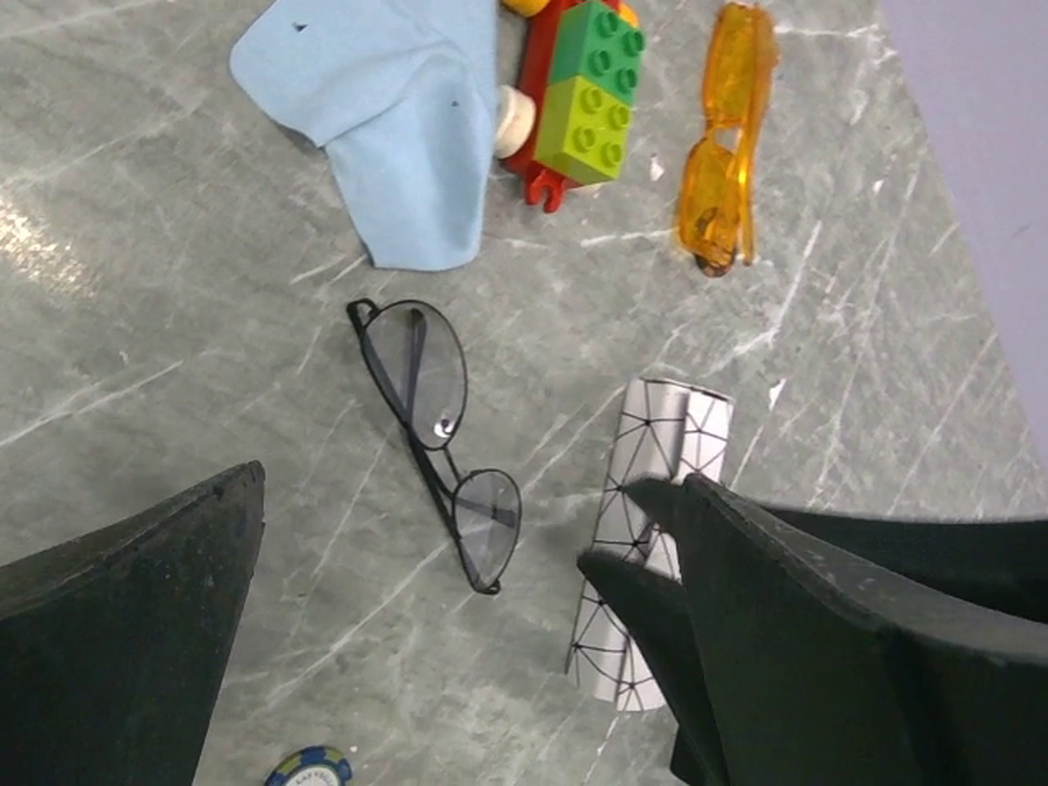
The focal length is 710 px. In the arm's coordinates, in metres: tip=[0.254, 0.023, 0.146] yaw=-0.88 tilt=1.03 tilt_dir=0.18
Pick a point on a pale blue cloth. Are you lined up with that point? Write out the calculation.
Pale blue cloth: at (365, 72)
Where the gripper would land if it went straight down: (244, 429)
Gap right in the picture ≈ 0.040 m
Gap up in the picture ≈ 0.133 m
Picture right, in the arm's axes = (cos(yaw), sin(yaw)) = (cos(-0.88), sin(-0.88)) = (0.637, -0.771)
Picture up, in the arm's axes = (-sin(yaw), cos(yaw)) = (0.771, 0.637)
Move = gap right × picture right + gap up × picture up = 0.040 × (0.637, -0.771) + 0.133 × (0.771, 0.637) = (0.128, 0.054) m
Target = tip + move = (0.254, 0.023) + (0.128, 0.054) = (0.382, 0.077) m
Distance to move = √(0.128² + 0.054²) = 0.139 m
Lined up (within 0.02 m)? 0.139 ≥ 0.02, so no
